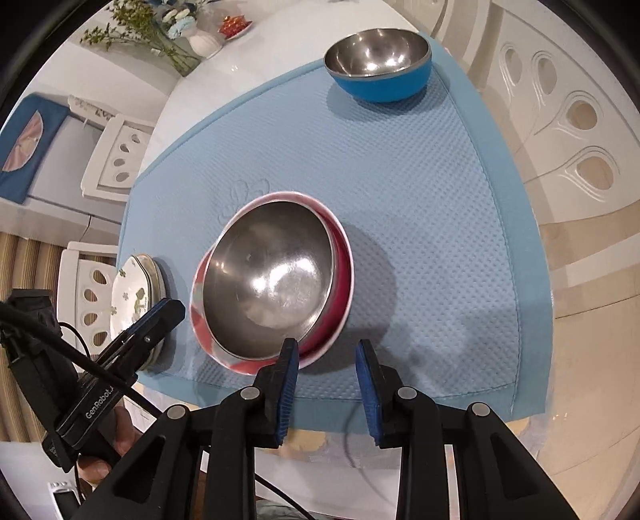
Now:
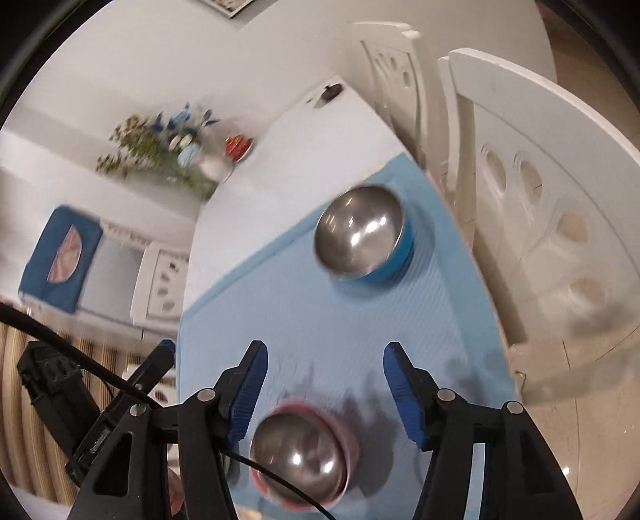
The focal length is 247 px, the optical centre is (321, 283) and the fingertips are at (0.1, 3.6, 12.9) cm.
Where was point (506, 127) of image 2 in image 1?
[531, 32]
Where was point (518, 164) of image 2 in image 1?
[536, 60]
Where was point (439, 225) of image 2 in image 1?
[456, 81]
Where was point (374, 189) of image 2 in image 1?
[395, 31]
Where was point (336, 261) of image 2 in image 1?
[345, 73]
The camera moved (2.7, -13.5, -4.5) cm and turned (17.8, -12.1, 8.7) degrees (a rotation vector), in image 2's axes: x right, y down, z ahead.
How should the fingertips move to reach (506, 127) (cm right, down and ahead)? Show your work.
In image 1: (531, 32)
Lens distortion: too large to triangulate
Depth by eye ~ 15.7 cm
Right of the camera ~ 18.6 cm
Down from the camera ~ -15.7 cm
From the fingertips = (right, down, depth) - fingertips = (18.6, -15.7, 15.7) - (0.1, 3.6, 12.9) = (18.5, -19.3, 2.8) cm
Between the fingers? no
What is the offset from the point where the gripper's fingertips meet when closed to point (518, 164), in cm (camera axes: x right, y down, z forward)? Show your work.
In image 1: (536, 60)
Lens distortion: too large to triangulate
Depth by eye ~ 17.4 cm
Right of the camera ~ 20.6 cm
Down from the camera ~ -12.5 cm
From the fingertips = (right, down, depth) - fingertips = (20.6, -12.5, 17.4) - (0.1, 3.6, 12.9) = (20.5, -16.1, 4.5) cm
Between the fingers? no
